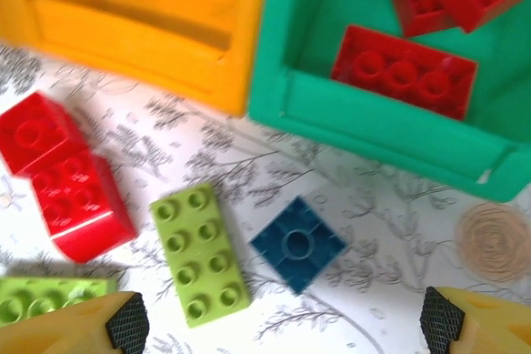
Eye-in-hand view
### If a scanner swept across the photo starting from its right edge, which would it reach first, the small blue brick at (298, 245) or the lime two-by-four brick at (200, 253)?
A: the small blue brick
B: the lime two-by-four brick
A

### If the small blue brick at (298, 245) slid steadily rightward across the picture while the lime two-by-four brick at (200, 253) stayed put, would their side-to-side gap shrink at first?
A: yes
B: no
B

